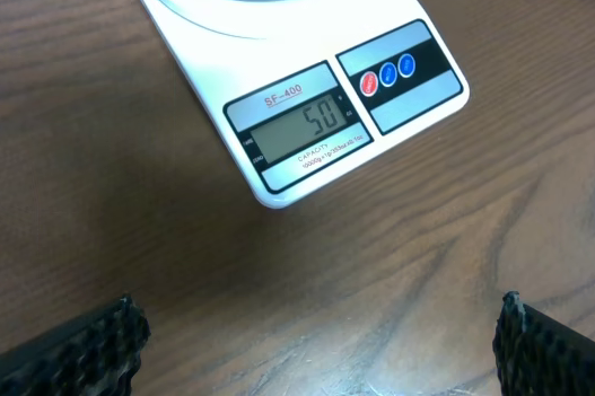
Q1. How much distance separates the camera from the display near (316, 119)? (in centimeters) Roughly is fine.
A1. 20cm

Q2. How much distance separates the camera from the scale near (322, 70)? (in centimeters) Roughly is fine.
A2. 21cm

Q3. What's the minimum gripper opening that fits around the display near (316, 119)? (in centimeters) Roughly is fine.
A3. 2cm

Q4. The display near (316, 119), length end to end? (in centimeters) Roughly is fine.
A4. 5cm

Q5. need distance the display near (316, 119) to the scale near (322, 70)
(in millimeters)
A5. 30mm

